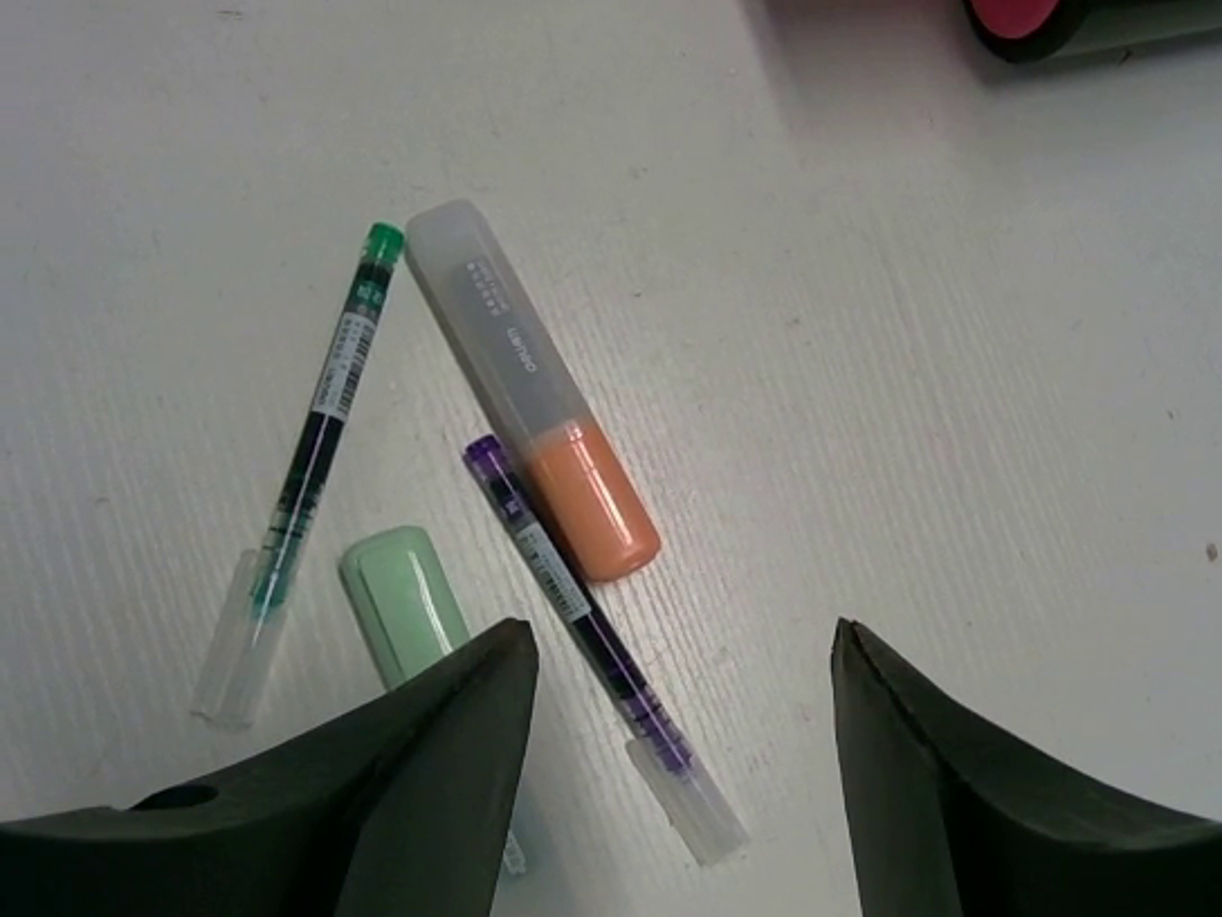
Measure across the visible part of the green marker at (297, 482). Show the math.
Real size ≈ 14.2 cm
Edges: (217, 723), (383, 226)
Apparent size = √((383 - 217)² + (723 - 226)²) = 524 px
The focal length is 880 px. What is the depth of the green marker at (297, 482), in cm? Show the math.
Depth = focal length · real size / apparent size = 880 · 14.2 / 524 = 23.8 cm
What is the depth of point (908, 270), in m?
0.31
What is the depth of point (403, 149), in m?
0.26
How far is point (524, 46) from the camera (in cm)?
27.7
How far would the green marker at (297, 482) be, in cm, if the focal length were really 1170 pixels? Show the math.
Depth = focal length · real size / apparent size = 1170 · 14.2 / 524 = 31.7 cm
